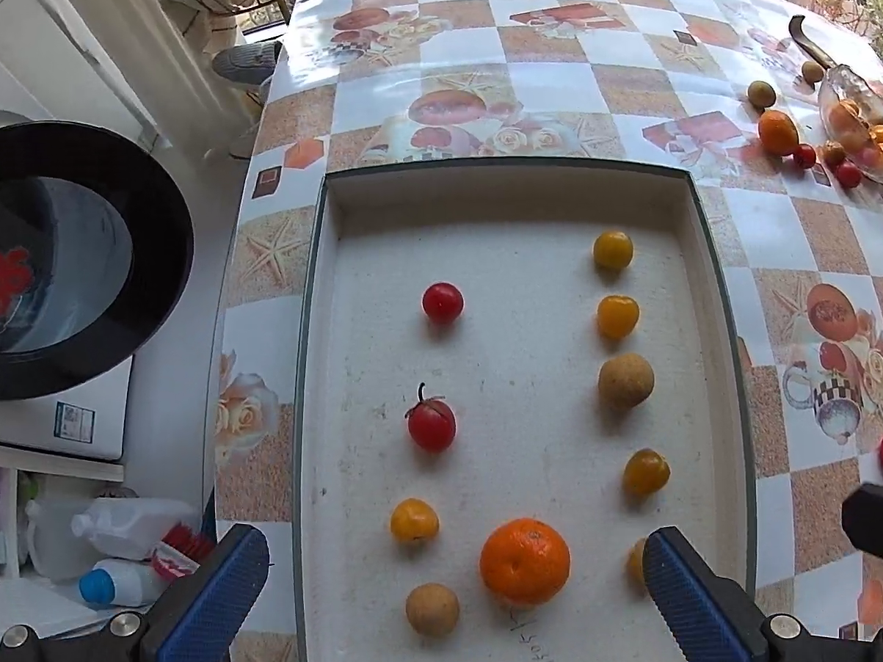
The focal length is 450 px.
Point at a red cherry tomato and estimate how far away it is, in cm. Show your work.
Pixel: (431, 421)
Endpoints: (412, 408), (453, 440)
Span in pixels = sqrt((453 - 412)^2 + (440 - 408)^2) = 52 px
Real span: about 2.4 cm
Depth = focal length * real span / span in pixels = 450 * 2.4 / 52 = 20.8 cm
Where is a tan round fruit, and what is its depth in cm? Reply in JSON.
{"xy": [431, 607], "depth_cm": 18.2}
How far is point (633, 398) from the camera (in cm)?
19.7
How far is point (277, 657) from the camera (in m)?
0.205
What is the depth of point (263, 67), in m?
0.657
